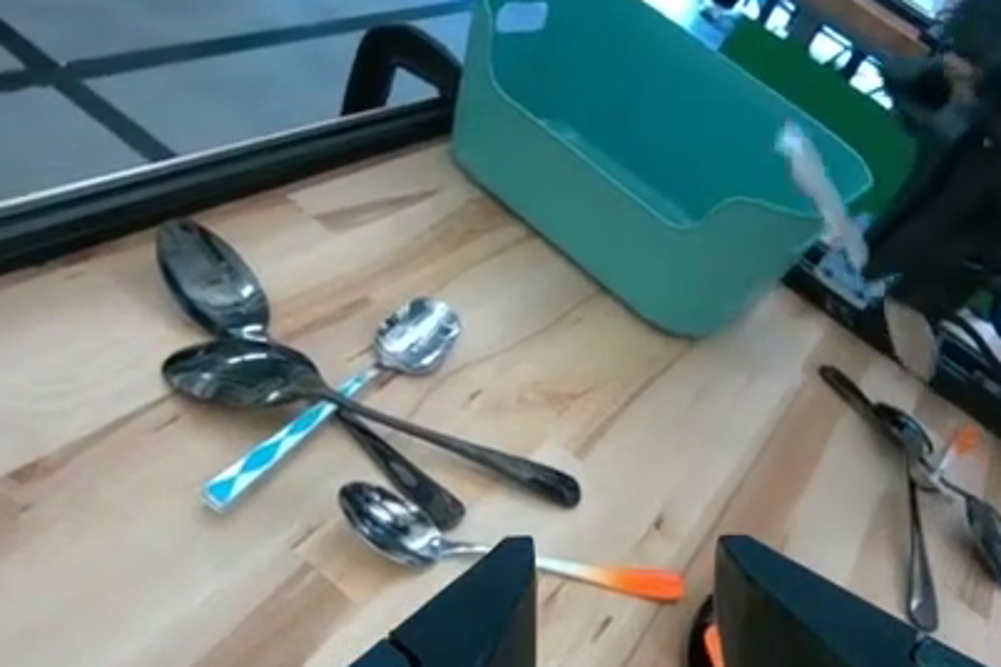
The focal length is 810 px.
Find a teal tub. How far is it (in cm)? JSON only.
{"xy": [621, 125], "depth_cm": 65.6}
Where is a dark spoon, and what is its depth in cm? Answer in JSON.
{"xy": [215, 289], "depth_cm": 37.8}
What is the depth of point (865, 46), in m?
1.727
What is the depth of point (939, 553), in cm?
49.9
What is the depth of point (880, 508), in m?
0.508
